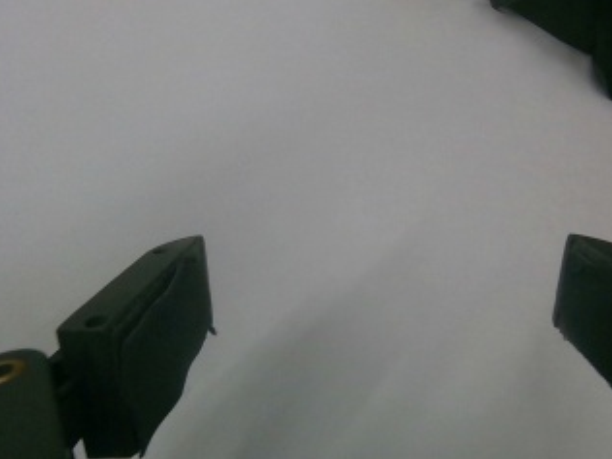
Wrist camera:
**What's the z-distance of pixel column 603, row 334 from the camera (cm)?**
7.6

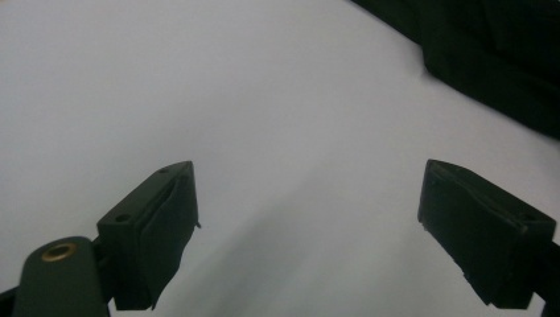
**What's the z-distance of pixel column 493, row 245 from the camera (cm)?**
6.8

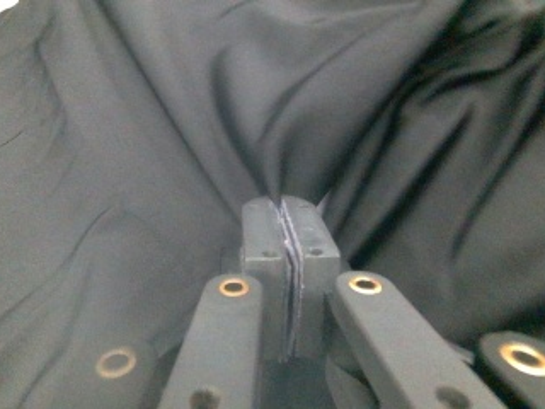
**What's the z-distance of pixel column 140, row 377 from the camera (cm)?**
5.0

